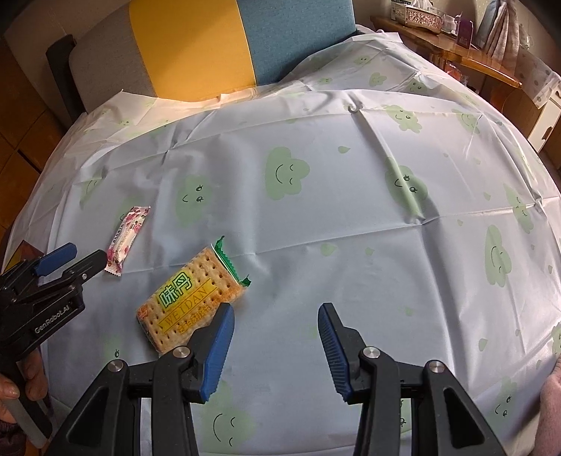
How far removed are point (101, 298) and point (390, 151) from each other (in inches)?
13.94

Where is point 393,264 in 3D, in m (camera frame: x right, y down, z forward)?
(0.091, 0.028, 0.168)

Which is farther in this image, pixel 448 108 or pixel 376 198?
pixel 448 108

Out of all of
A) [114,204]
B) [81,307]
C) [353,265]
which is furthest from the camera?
[114,204]

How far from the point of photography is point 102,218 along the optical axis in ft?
0.780

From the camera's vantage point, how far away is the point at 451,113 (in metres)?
0.254

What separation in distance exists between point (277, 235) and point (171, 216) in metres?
0.116

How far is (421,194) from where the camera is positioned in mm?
194

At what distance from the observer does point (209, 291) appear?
6.26 inches

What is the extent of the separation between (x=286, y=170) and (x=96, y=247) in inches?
9.67

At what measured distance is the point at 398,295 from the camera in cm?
15.5

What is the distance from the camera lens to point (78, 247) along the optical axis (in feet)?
0.726

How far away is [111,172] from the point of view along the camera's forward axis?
0.272 meters

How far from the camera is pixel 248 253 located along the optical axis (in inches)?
7.48

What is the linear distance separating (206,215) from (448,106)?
0.405m

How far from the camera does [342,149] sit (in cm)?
23.3

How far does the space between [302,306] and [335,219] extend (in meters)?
0.079

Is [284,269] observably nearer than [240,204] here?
Yes

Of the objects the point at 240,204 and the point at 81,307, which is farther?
the point at 240,204

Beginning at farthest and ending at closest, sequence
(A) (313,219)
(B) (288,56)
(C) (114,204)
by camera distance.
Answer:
(B) (288,56) > (C) (114,204) > (A) (313,219)

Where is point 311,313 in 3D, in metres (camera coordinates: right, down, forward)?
(0.023, 0.063, 0.159)

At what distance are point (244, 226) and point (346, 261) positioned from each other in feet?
0.306

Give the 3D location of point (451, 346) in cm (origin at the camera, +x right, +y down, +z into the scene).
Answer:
(13.7, 8.9, 12.5)
